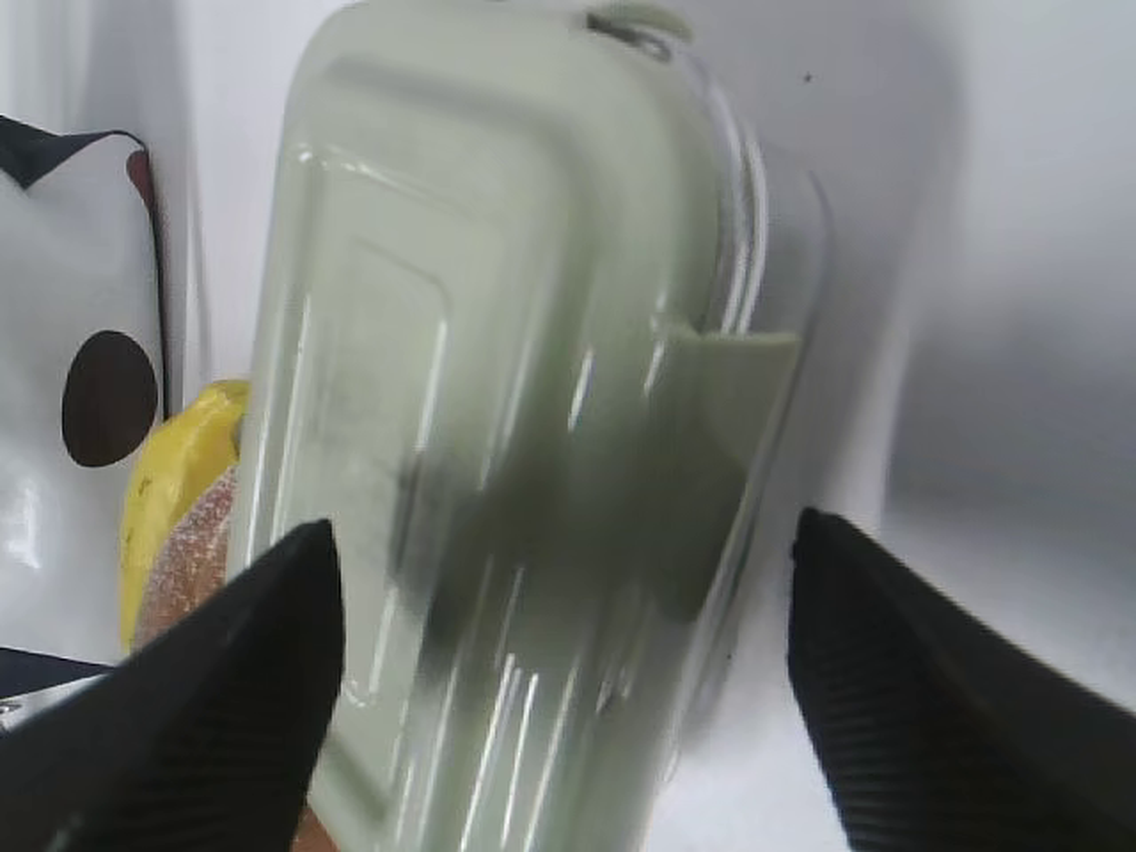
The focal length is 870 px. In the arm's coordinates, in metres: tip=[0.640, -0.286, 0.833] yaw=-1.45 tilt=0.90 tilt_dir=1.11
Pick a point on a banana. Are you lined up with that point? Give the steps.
Banana: pixel (190, 448)
Going straight down, the gripper lands at: (563, 576)
Offset right in the picture ~ -0.211 m
Offset up in the picture ~ 0.011 m
Picture right, in the arm's axes = (cos(yaw), sin(yaw)) = (cos(-1.45), sin(-1.45)) = (0.121, -0.993)
Picture up, in the arm's axes = (-sin(yaw), cos(yaw)) = (0.993, 0.121)
Move = offset right * picture right + offset up * picture up = -0.211 * (0.121, -0.993) + 0.011 * (0.993, 0.121) = (-0.015, 0.211) m
Target = tip + move = (0.640, -0.286) + (-0.015, 0.211) = (0.625, -0.075) m
Length of the move = sqrt((-0.015)**2 + 0.211**2) = 0.212 m
Lined up (within 0.02 m)? 0.212 >= 0.02, so no
